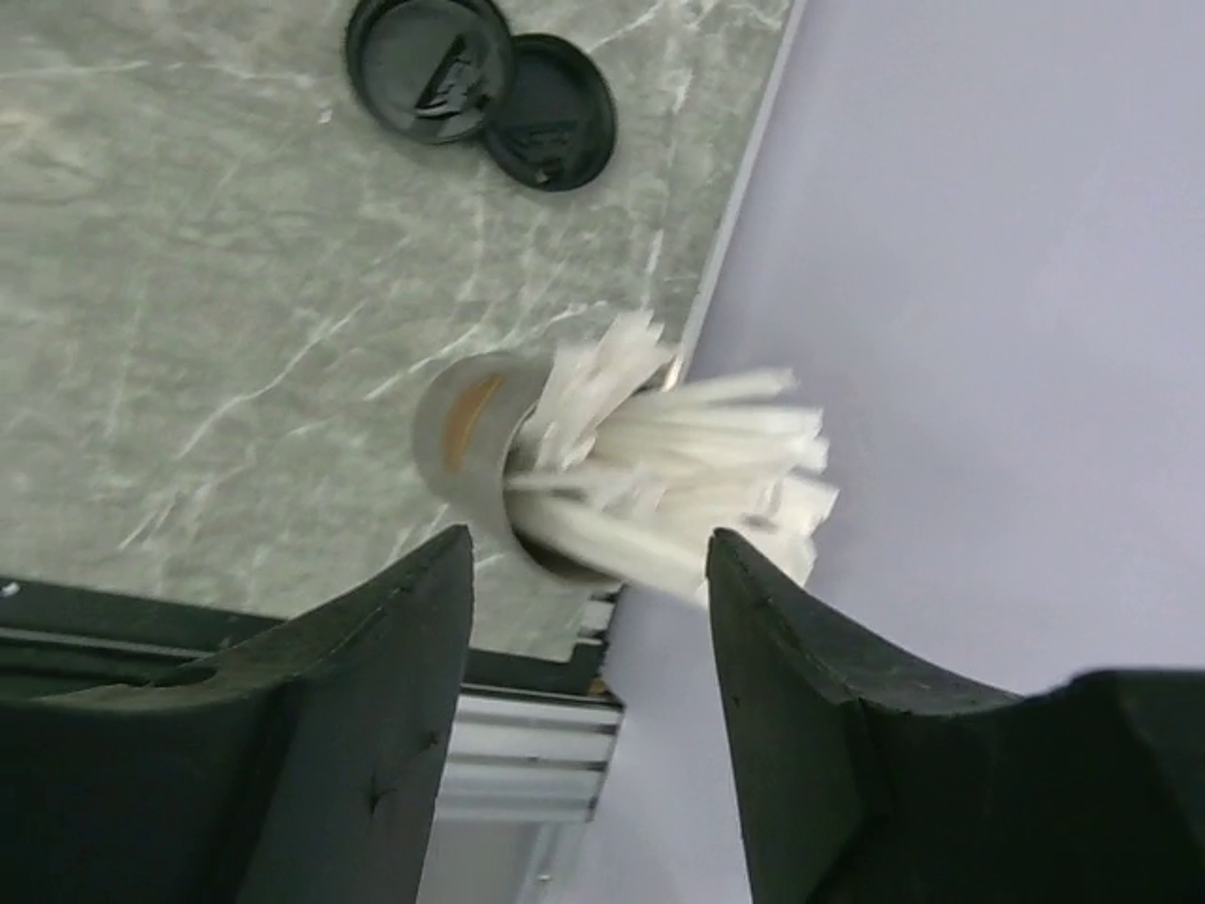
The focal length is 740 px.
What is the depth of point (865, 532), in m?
0.417
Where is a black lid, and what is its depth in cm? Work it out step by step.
Location: (550, 132)
Opposite edges: (533, 187), (579, 49)
Size in the image = √((579 − 533)² + (187 − 49)²) = 145 px
True size ≈ 8.6 cm
Distance = focal length × true size ÷ size in the image = 740 × 8.6 ÷ 145 = 43.9 cm
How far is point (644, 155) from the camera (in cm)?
49.8
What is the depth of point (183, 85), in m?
0.370
